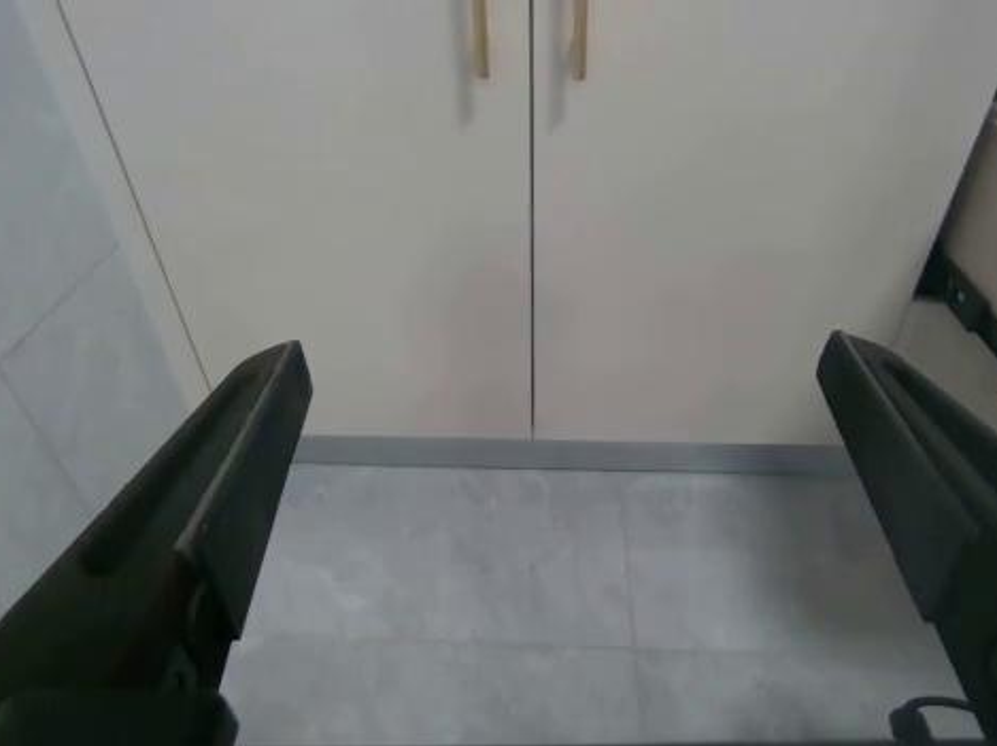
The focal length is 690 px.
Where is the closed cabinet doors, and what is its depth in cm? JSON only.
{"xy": [691, 213], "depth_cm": 69.3}
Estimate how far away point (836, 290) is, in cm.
74.1
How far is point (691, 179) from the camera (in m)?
0.670
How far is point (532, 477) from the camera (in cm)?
102.7
